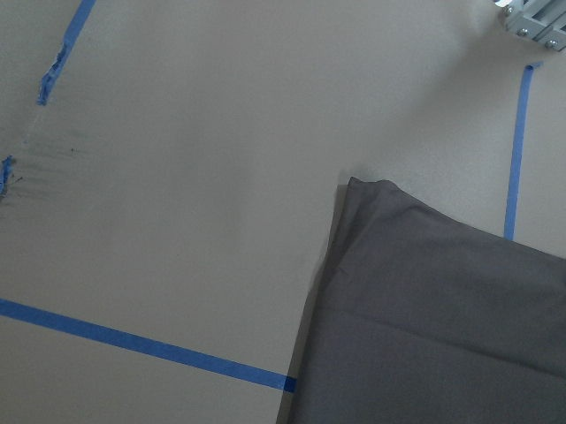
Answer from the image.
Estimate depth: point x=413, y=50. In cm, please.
It's 39 centimeters away.

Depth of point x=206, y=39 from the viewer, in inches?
I'd say 14 inches.

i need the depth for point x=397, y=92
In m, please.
Its depth is about 0.37 meters.

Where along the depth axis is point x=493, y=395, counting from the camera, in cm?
Around 32 centimeters.

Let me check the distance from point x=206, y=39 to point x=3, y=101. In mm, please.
Looks like 162 millimeters.

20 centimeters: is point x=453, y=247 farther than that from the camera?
yep

